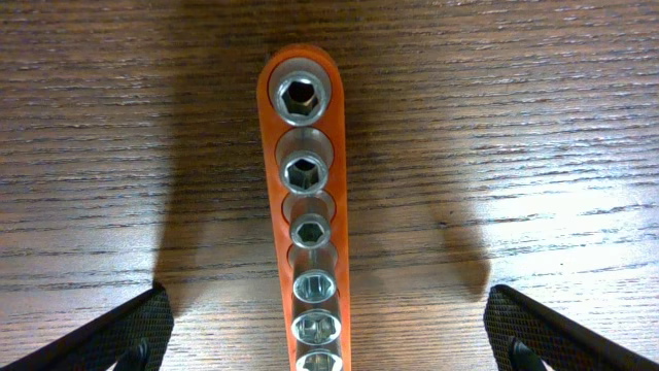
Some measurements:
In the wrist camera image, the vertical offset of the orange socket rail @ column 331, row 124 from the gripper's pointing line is 2.2 inches up.
